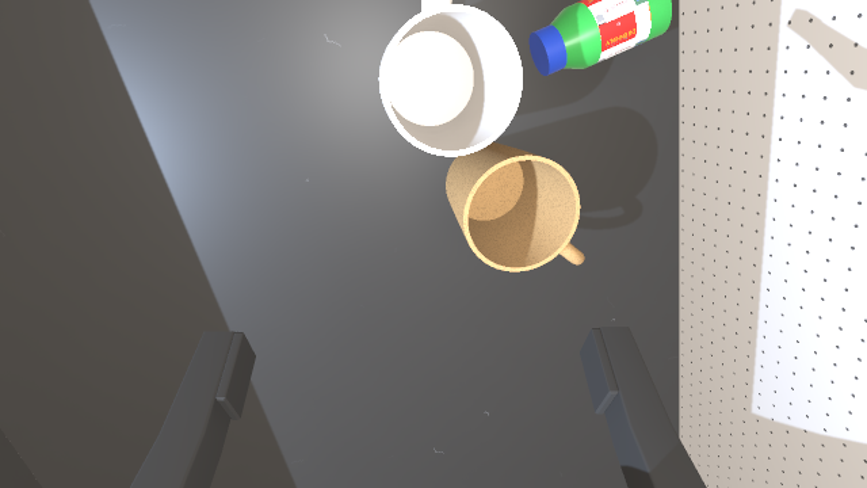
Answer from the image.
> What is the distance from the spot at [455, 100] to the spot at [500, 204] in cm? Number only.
8.8
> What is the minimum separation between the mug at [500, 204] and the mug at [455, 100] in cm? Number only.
1.3
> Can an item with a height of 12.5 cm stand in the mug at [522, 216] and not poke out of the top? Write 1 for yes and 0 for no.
0
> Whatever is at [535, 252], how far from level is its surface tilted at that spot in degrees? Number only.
87
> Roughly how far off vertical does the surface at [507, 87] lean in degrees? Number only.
1
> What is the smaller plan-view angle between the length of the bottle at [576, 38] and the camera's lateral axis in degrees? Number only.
22
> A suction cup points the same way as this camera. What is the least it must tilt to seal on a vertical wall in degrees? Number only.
68
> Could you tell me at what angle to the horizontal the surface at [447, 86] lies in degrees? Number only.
0
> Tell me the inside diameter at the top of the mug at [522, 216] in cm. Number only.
6.9
